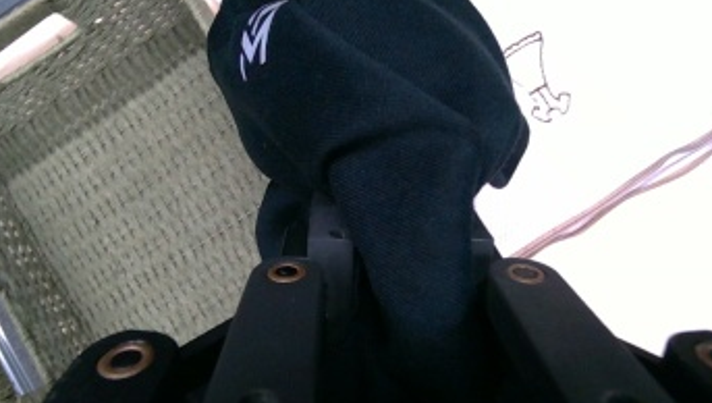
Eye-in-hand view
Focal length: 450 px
* **the point at (329, 212) camera depth (meters):** 0.094
* **basket (x, y):** (108, 187)
